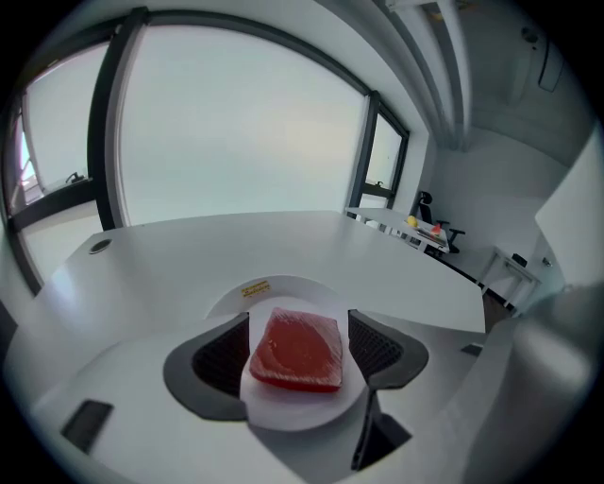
Locate the small white plate with one point.

[282, 287]

Which is closer to the camera if you compare the spot at [341, 181] and the spot at [250, 281]?

the spot at [250, 281]

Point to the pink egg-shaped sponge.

The camera can't see the pink egg-shaped sponge from here.

